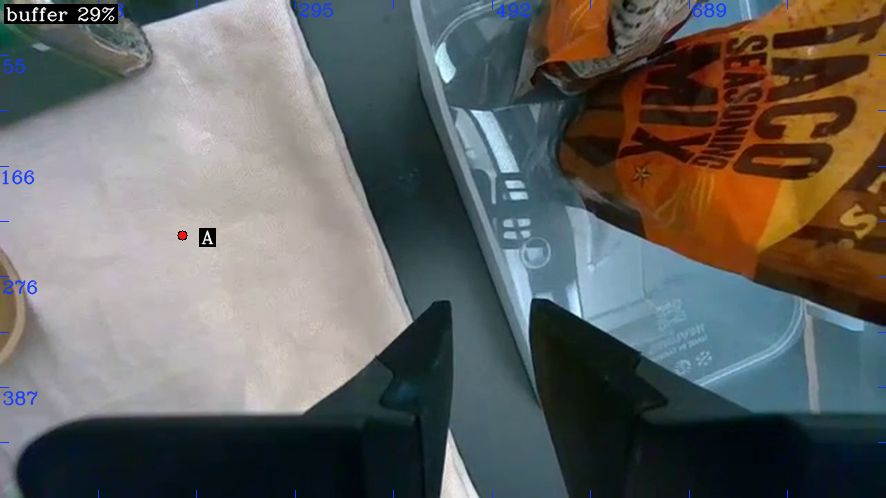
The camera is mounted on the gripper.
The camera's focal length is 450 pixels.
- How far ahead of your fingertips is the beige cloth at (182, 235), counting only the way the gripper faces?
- 46 mm more.
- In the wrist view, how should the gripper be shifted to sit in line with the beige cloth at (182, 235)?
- About 99 mm to the left and 7 mm up.
